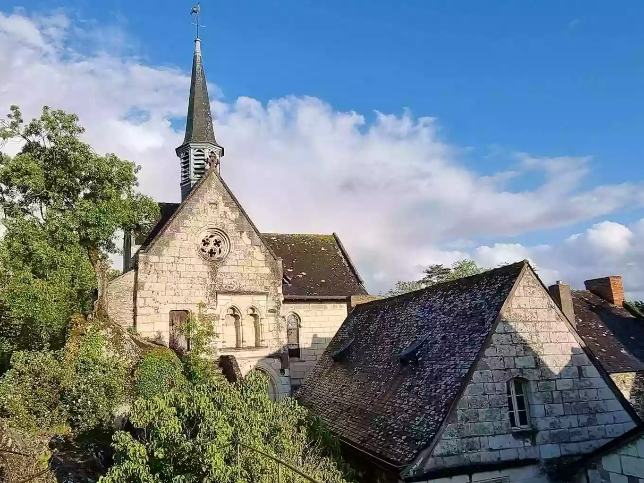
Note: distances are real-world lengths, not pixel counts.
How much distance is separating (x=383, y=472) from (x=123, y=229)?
17.1m

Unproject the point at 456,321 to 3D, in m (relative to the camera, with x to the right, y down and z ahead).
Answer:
(3.43, 2.10, 12.65)

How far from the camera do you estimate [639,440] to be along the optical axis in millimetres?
9104

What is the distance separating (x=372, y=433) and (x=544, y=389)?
13.3 feet

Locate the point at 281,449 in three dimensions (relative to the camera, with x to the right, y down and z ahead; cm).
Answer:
(-75, 376, 840)

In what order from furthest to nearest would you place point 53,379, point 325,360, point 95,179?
point 95,179 → point 325,360 → point 53,379

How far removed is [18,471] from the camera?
992 centimetres

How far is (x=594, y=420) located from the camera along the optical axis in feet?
38.8

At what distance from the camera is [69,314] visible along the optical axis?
19.8m

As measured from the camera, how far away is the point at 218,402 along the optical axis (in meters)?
8.51

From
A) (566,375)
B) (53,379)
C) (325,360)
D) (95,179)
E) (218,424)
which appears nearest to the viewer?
(218,424)

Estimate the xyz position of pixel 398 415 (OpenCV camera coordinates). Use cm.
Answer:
(176, 414, 1138)

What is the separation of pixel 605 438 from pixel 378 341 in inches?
244

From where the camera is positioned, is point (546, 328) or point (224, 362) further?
point (224, 362)

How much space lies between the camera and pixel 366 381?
14.1m

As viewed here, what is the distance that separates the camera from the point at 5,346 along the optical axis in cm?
2764

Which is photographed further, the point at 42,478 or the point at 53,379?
the point at 53,379

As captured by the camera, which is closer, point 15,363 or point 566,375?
point 566,375

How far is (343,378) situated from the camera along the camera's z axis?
15.5 metres

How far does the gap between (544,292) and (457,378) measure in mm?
3207

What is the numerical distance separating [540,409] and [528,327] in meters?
1.83

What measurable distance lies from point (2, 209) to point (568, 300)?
2628 centimetres

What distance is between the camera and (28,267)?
762 inches
